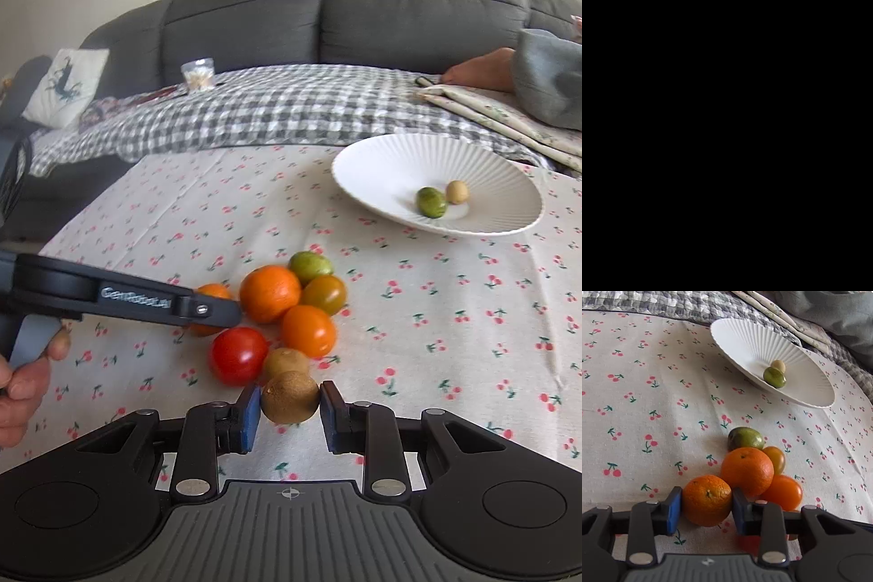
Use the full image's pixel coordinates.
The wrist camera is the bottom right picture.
how far is it the spot at pixel (818, 484) to the small orange mandarin at (706, 500)
No need to be exact. 6 inches.
Depth difference? the grey garment at (862, 314) vs. the orange tomato at (783, 492). No need to be exact. 13 inches.
Compute the depth of the white ribbed plate at (740, 338) in camera coordinates. No need to be exact. 14 inches.
From this vantage point, how far off is the small orange mandarin at (706, 500)? No need to be exact. 5 inches.
Tell me the distance between the green fruit at (746, 439) and the spot at pixel (655, 377). No need to be exact. 5 inches.
How far would I have to move to get from the white ribbed plate at (740, 338) to the orange tomato at (783, 492) in a straight line? No need to be exact. 11 inches.
Pick the farther one: the green fruit at (746, 439) or the spot at pixel (673, 484). The green fruit at (746, 439).
